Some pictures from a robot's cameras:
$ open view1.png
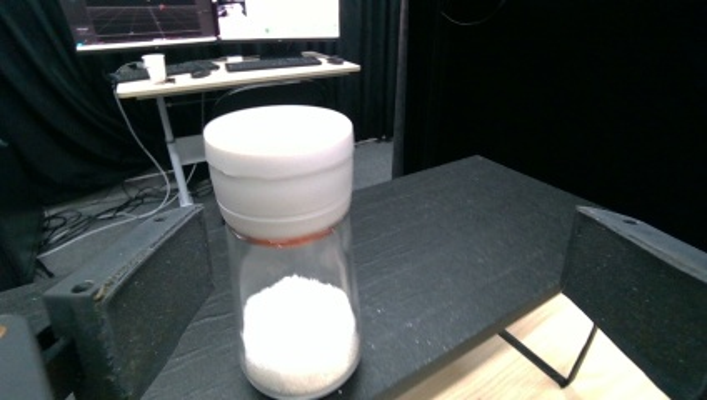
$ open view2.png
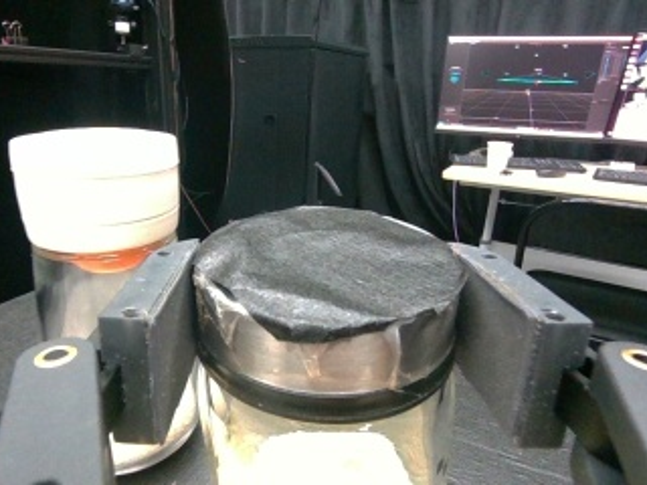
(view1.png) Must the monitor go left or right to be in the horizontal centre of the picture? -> right
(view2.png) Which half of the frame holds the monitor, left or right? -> right
